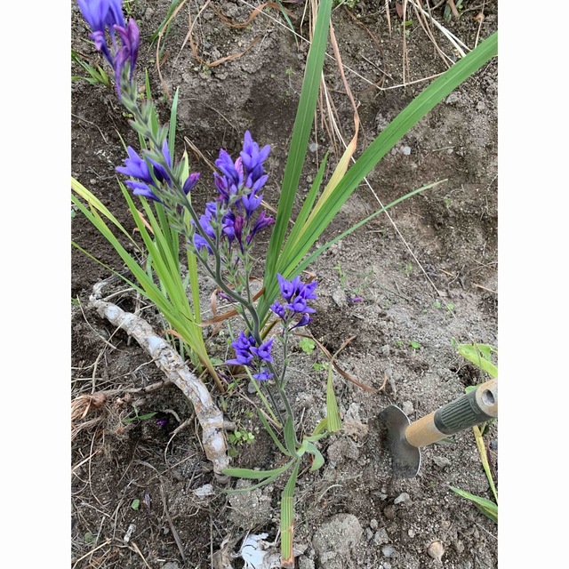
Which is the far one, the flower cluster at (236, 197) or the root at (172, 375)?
The root
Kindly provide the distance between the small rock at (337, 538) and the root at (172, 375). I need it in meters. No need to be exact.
0.34 meters
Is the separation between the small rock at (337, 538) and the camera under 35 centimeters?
Nope
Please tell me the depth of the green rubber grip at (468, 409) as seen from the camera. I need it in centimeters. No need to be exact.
67 centimeters
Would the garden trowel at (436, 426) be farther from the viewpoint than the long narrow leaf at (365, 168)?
Yep
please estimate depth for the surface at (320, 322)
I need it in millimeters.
966 millimeters
